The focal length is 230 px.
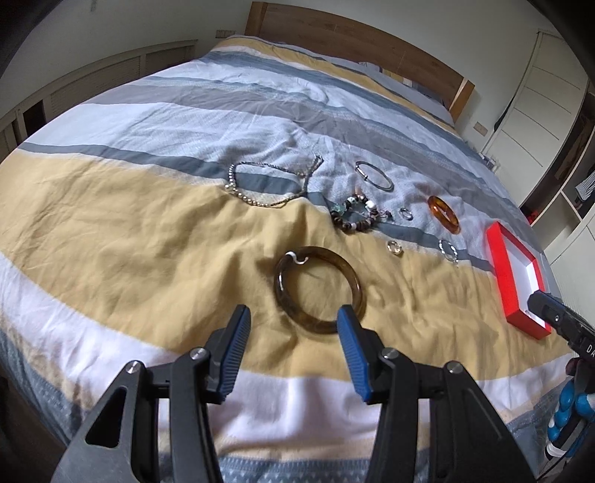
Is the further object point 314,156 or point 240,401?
point 314,156

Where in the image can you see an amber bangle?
(443, 215)

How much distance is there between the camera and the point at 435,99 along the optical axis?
1.204m

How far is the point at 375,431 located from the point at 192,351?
0.140 metres

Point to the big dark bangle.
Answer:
[318, 288]

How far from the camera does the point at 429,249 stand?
256 mm

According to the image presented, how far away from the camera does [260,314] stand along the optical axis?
0.526 ft

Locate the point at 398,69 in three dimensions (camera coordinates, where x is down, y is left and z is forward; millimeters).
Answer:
(-1363, -784, 1177)

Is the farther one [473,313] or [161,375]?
[473,313]

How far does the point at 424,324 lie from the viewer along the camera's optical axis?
18.0 centimetres

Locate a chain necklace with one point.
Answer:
(273, 183)

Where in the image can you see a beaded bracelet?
[357, 215]

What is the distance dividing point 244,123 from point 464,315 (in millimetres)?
408

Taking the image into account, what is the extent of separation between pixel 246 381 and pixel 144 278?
0.107 m

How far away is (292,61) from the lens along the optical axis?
952 millimetres

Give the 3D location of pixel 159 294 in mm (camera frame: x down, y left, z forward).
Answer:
(32, 99, 145)

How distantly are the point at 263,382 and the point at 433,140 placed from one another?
2.970ft

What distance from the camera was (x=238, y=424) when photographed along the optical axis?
0.359 feet

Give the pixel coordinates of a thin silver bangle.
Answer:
(374,176)

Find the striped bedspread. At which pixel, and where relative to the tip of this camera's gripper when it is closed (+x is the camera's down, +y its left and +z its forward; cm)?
(149, 237), offset (-4.6, 12.5, 3.8)

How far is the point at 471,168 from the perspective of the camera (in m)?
0.618

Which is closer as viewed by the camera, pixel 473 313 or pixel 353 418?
pixel 353 418

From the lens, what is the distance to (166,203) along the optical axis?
19.3cm
